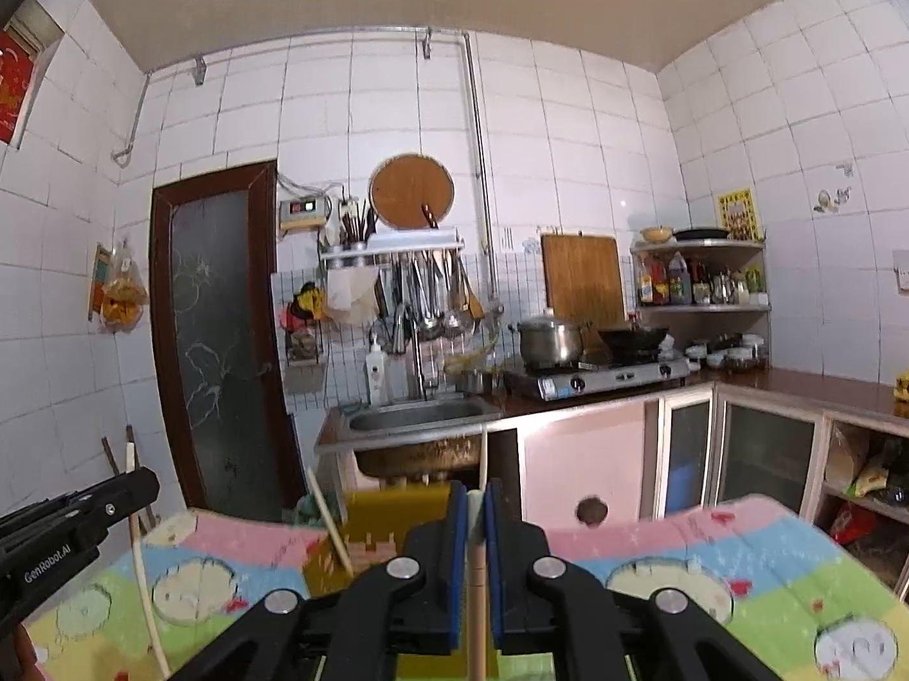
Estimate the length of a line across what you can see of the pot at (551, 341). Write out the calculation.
Real size ≈ 23.2 cm
Edge pixels: (520, 342), (581, 334)
Apparent size = √((581 − 520)² + (342 − 334)²) = 62 px
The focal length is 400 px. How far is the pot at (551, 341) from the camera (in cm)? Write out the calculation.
Distance from the camera = focal length × real size / apparent size = 400 × 23.2 / 62 = 149.7 cm
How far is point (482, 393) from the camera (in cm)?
160.7
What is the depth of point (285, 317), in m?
1.495
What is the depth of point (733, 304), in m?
1.591
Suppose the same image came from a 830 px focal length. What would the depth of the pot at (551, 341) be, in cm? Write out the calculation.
Distance from the camera = focal length × real size / apparent size = 830 × 23.2 / 62 = 310.6 cm
